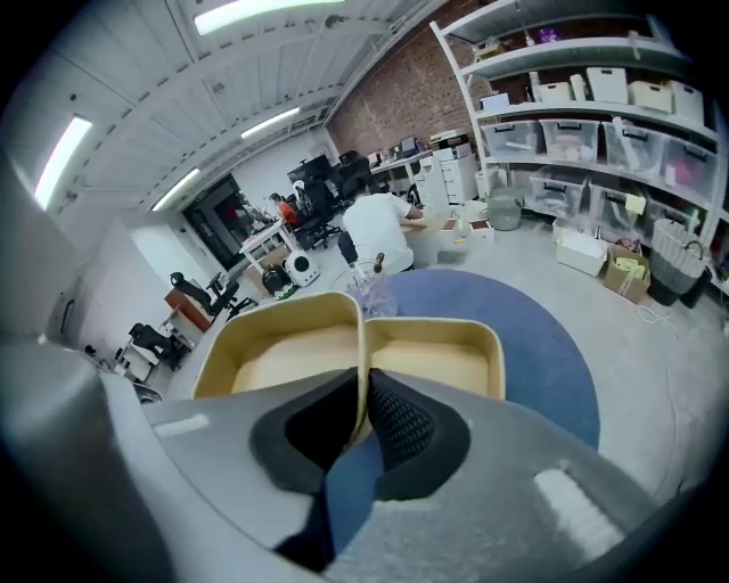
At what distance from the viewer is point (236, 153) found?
277.8 centimetres

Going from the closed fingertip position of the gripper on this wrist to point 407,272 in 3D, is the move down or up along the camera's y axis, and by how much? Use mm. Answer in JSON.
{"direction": "up", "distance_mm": 83}

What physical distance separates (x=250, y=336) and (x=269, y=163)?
17.978ft

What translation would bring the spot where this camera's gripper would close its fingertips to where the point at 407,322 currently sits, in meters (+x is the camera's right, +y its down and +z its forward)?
(0.057, -0.012, 0.086)

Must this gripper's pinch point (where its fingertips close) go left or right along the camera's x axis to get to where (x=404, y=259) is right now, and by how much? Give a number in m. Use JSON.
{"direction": "right", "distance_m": 0.262}

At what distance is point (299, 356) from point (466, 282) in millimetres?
271

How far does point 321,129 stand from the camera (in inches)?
150.86

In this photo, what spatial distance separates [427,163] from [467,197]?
0.63 metres

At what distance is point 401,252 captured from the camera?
1.02 m

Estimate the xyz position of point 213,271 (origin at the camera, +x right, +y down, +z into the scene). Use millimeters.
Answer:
(-4123, -420, 3866)

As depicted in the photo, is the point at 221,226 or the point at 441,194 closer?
the point at 441,194

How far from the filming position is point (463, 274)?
0.28 metres

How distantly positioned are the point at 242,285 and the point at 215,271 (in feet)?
5.67

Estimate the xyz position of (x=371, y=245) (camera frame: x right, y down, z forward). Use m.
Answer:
(0.049, -0.248, 1.016)

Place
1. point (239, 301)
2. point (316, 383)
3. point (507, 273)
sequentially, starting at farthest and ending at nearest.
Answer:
1. point (239, 301)
2. point (507, 273)
3. point (316, 383)

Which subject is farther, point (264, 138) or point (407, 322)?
point (264, 138)

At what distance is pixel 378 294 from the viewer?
0.847ft

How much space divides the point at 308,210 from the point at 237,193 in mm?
2926

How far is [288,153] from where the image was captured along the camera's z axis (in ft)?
12.50

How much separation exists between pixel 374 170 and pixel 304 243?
73.08 inches

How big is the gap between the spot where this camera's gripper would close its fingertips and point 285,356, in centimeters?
8.1

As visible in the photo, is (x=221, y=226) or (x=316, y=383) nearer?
(x=316, y=383)

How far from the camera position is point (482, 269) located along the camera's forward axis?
109.6 centimetres

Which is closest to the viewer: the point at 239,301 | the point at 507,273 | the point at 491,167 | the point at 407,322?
the point at 407,322

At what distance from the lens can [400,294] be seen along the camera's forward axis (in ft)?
1.05

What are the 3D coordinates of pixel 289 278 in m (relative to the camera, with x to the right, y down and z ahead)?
(-0.894, -0.103, 2.000)

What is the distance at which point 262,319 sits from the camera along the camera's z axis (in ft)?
0.50
